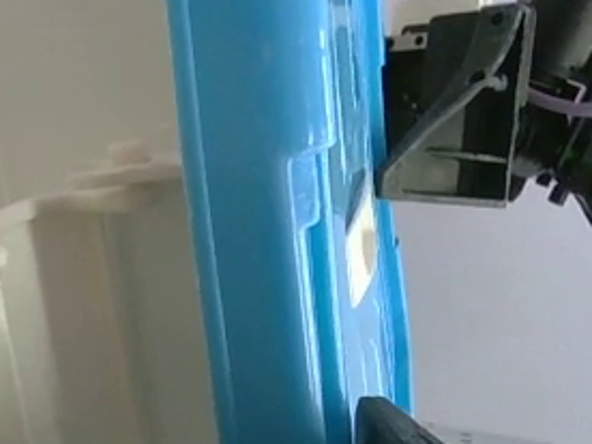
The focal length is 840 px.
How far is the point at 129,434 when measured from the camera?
0.120 metres

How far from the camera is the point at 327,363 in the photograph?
11.3 cm

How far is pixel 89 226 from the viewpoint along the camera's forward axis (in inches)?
4.54

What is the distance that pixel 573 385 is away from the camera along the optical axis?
879mm

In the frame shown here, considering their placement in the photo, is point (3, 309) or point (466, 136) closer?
point (3, 309)

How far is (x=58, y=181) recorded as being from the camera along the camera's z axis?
137 mm

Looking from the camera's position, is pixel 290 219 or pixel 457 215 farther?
pixel 457 215

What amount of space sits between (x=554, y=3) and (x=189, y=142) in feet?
1.491

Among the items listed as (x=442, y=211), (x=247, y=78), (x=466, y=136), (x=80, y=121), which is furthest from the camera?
(x=442, y=211)

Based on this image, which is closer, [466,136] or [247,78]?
[247,78]

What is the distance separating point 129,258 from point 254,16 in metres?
0.038

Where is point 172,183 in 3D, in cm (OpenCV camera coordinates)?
(-1.7, -0.5, 11.7)

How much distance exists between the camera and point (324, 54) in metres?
0.108

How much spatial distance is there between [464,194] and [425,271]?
448mm

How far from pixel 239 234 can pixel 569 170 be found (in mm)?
446

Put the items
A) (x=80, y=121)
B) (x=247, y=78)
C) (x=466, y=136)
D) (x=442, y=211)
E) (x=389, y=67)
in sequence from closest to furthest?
(x=247, y=78) < (x=80, y=121) < (x=466, y=136) < (x=389, y=67) < (x=442, y=211)

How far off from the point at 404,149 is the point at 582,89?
17.4 cm

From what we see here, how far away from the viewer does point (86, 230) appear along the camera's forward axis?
4.53 inches

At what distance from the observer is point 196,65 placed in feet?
0.336

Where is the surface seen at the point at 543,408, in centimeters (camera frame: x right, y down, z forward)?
(25.5, 19.5, 88.5)

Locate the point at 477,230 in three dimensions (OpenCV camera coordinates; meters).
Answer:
(0.179, 0.010, 0.864)

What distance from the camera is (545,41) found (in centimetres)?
51.5

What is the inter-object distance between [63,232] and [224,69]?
0.032 meters
